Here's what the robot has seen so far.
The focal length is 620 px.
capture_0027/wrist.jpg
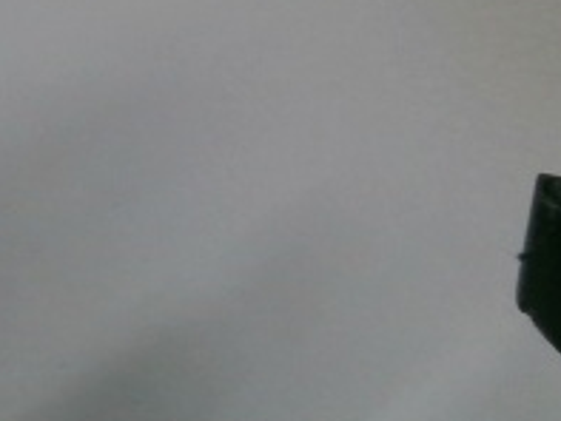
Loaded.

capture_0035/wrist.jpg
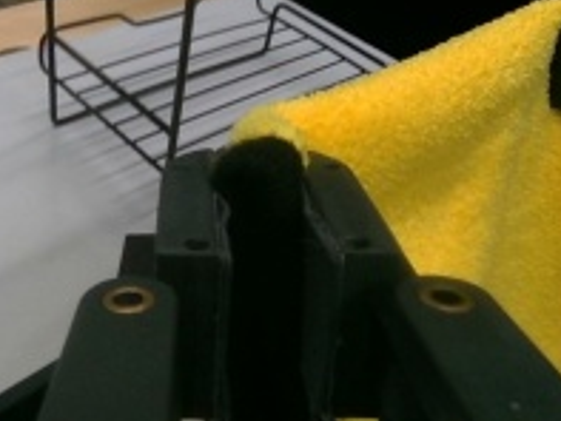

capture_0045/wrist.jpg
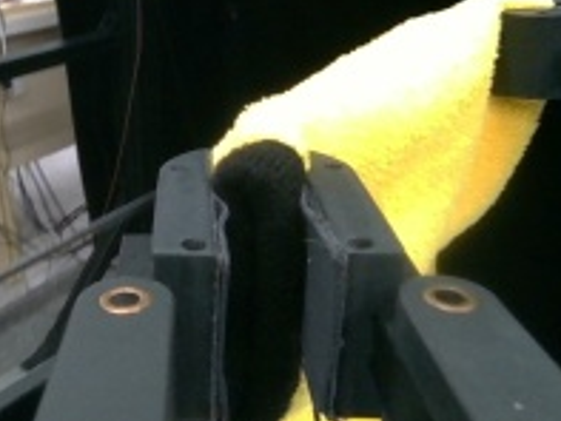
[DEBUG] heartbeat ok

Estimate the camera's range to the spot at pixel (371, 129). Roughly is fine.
136 mm.
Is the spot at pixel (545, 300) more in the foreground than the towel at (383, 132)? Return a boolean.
False
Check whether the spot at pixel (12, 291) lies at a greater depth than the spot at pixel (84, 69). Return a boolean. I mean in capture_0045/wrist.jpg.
True
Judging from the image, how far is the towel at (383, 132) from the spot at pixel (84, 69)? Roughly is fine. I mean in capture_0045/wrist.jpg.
1245 mm.
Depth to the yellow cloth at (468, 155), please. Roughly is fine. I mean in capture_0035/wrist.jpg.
141 mm.
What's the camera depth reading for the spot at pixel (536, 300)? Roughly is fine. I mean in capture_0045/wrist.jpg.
1204 mm.
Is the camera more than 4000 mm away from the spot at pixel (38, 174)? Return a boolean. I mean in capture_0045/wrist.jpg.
False
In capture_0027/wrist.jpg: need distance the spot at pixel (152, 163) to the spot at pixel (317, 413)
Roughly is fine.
82 mm.
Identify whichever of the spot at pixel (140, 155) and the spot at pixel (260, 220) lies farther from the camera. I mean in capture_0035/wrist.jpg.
The spot at pixel (140, 155).
